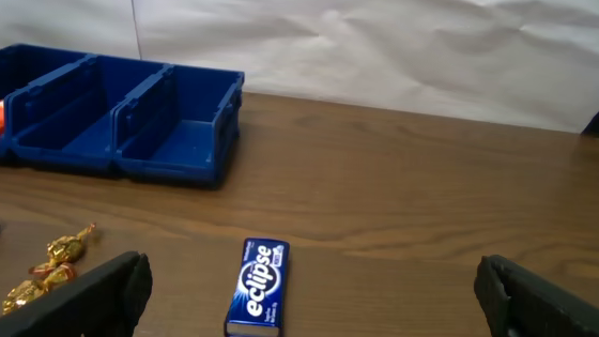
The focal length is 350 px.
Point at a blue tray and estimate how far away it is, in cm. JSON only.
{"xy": [141, 121], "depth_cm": 38.2}
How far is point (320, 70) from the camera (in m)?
0.60
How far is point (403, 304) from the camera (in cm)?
28.8
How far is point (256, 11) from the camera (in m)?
0.55
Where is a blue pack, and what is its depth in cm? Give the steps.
Location: (256, 310)
Opposite edges: (236, 286), (283, 291)
Apparent size = sqrt((283 - 236)**2 + (291 - 286)**2) = 47 px
Actual size ~ 3.4 cm
Depth = focal length * actual size / apparent size = 350 * 3.4 / 47 = 25.3 cm
